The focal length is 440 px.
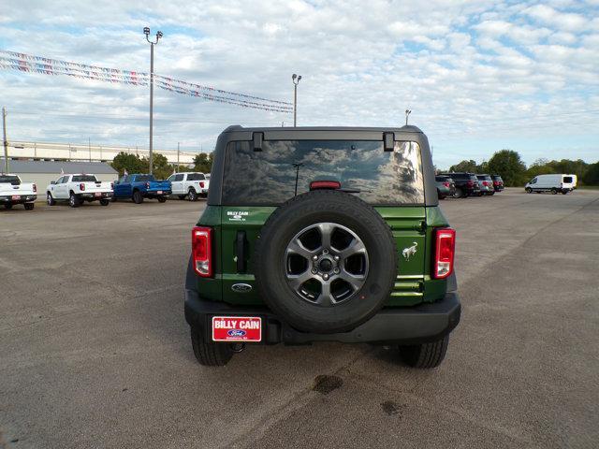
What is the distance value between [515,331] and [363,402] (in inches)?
94.3

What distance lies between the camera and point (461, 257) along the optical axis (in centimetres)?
891

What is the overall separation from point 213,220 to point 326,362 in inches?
63.7

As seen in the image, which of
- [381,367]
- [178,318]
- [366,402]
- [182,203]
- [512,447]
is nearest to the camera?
[512,447]

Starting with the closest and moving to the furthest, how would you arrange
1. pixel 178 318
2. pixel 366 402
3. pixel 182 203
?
pixel 366 402, pixel 178 318, pixel 182 203

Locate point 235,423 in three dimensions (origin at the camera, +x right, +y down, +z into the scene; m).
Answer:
(-0.41, 1.29, 2.86)

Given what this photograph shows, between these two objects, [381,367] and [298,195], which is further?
[381,367]

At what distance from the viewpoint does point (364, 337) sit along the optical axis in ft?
9.87

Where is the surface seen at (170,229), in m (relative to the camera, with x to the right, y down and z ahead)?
(-3.82, 0.15, 13.12)

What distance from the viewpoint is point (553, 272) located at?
7668mm

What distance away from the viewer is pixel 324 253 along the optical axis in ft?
9.29

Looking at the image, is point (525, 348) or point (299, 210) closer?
point (299, 210)

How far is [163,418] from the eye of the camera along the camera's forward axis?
2928mm

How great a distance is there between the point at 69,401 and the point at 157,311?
2.12m

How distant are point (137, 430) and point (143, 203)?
25.8 metres

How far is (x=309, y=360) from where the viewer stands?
3877mm

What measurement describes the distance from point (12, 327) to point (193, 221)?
11.0m

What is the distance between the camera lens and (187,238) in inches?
447

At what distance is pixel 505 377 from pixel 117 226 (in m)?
12.8

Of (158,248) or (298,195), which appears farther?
(158,248)

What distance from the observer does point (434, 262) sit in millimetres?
3203

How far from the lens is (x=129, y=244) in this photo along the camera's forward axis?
10.3 metres

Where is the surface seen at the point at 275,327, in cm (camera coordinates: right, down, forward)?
(-16, 71, 303)
